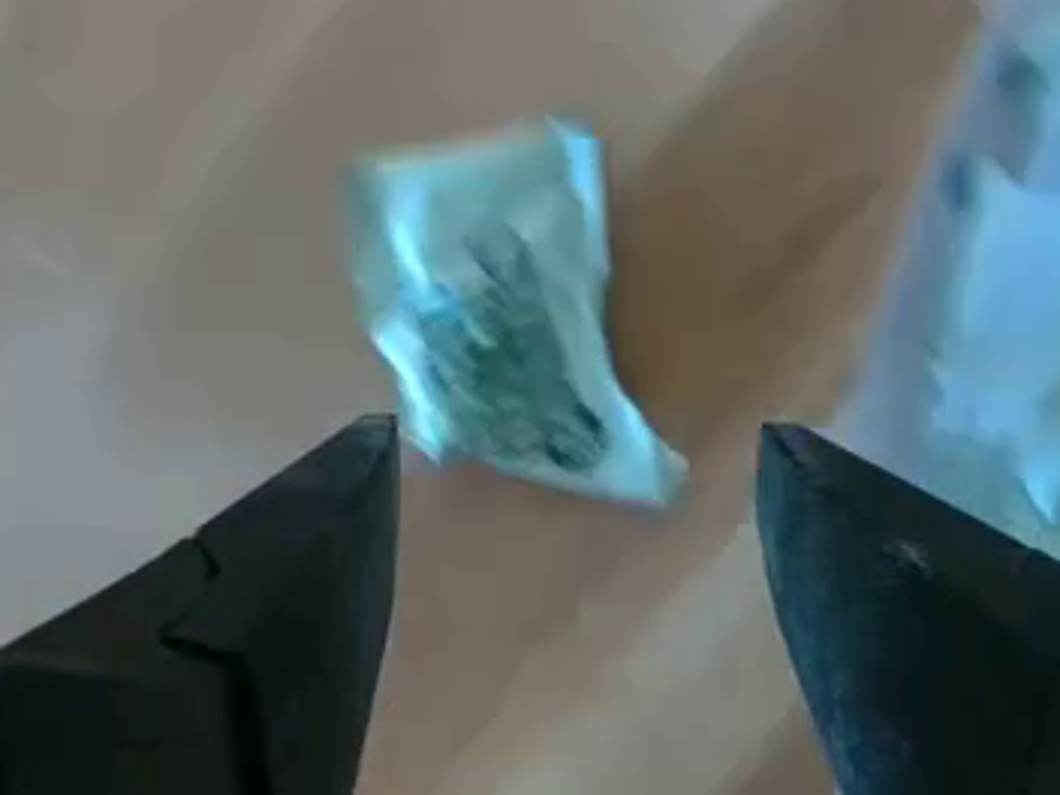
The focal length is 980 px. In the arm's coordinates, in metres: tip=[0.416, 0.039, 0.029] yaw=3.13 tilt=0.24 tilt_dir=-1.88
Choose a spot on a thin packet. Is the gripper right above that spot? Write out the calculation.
Thin packet: pixel (480, 248)
Spot straight below the gripper: (570, 429)
Gap right in the picture ≈ -0.012 m
Gap up in the picture ≈ 0.024 m
Picture right, in the arm's axes = (cos(yaw), sin(yaw)) = (cos(3.13), sin(3.13)) = (-1.000, 0.012)
Picture up, in the arm's axes = (-sin(yaw), cos(yaw)) = (-0.012, -1.000)
Move = gap right × picture right + gap up × picture up = -0.012 × (-1.000, 0.012) + 0.024 × (-0.012, -1.000) = (0.012, -0.024) m
Target = tip + move = (0.416, 0.039) + (0.012, -0.024) = (0.428, 0.015) m
Distance to move = √(0.012² + (-0.024)²) = 0.027 m
Lined up (within 0.02 m)? 0.027 ≥ 0.02, so no
